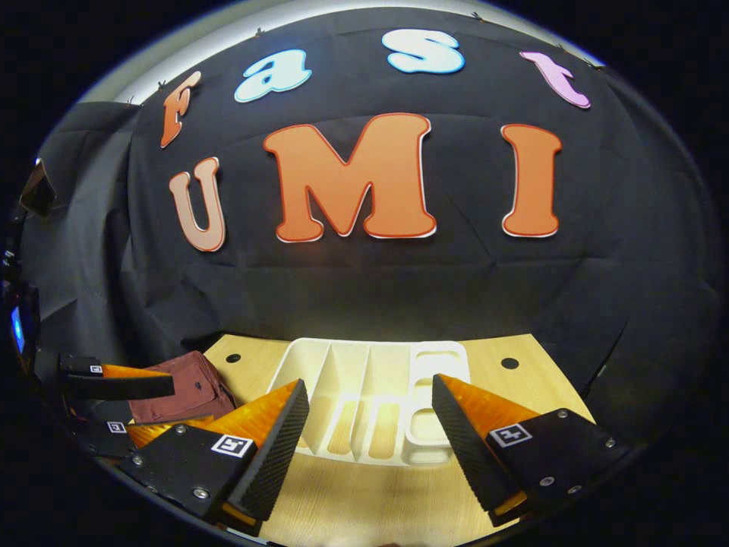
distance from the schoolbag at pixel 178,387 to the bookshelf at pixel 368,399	46 cm
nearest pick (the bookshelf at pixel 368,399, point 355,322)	the bookshelf at pixel 368,399
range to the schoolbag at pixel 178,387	39 cm
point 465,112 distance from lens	36 cm
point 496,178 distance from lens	41 cm
